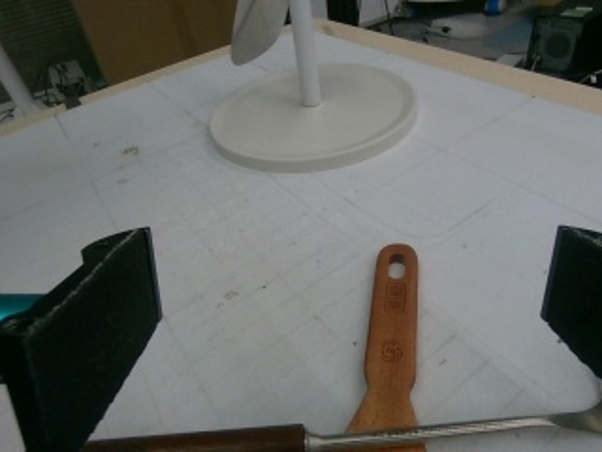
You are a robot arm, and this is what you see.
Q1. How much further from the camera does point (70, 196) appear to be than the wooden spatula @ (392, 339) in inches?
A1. Approximately 6.4 inches.

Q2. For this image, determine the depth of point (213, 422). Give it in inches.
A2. It's roughly 7.7 inches from the lens.

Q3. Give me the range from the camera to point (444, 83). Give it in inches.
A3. About 17.0 inches from the camera.

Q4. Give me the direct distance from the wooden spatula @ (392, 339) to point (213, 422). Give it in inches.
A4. Straight line: 3.8 inches.

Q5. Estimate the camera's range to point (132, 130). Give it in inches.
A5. Looks like 17.8 inches.

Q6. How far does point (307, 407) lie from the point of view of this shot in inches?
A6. It's about 7.7 inches away.

